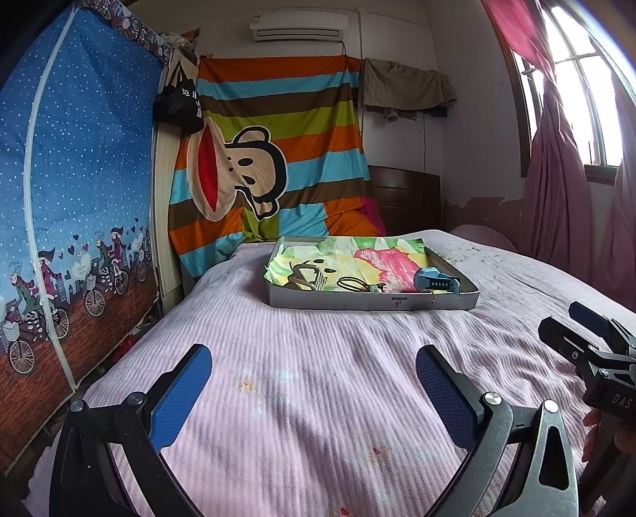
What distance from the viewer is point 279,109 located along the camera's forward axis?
1.437 metres

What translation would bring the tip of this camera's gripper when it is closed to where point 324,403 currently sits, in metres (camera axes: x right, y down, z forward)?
(0.008, 0.065, 0.045)

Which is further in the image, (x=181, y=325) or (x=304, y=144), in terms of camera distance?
(x=304, y=144)

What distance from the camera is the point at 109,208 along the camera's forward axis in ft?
2.113

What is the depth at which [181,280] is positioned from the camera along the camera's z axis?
141.9 centimetres

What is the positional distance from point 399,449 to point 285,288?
0.239m

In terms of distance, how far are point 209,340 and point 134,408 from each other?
166mm

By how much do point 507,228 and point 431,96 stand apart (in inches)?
48.49

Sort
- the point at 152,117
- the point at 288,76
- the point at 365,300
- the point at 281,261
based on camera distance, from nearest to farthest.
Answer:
the point at 365,300, the point at 281,261, the point at 152,117, the point at 288,76

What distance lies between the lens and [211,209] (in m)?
1.261

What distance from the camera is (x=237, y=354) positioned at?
0.691 ft

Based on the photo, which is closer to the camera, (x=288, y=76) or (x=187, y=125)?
(x=187, y=125)

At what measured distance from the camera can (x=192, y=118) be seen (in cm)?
103.1

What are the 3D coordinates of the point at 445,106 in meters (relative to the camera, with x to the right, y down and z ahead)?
(1.090, -1.417, 1.447)

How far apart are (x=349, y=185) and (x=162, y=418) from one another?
5.393 feet

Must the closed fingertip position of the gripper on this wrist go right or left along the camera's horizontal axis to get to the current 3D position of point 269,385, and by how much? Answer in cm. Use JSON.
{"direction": "left", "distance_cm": 3.7}

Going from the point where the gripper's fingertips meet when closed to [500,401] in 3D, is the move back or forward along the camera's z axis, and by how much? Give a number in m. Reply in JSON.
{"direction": "back", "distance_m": 0.072}

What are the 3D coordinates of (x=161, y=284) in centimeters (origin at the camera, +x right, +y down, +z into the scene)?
(-88.8, 4.2, 123.1)

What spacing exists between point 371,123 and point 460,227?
3.522ft

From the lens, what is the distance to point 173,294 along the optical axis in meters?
1.348

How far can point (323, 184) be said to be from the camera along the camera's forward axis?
58.77 inches

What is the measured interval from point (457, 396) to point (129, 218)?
1121 millimetres

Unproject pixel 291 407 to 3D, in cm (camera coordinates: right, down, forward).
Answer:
(-1.7, 9.9, 16.7)

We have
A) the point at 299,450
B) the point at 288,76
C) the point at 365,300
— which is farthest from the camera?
the point at 288,76

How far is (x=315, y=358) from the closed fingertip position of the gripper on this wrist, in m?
0.114

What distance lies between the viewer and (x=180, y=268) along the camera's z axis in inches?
54.98

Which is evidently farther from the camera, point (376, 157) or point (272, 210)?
point (376, 157)
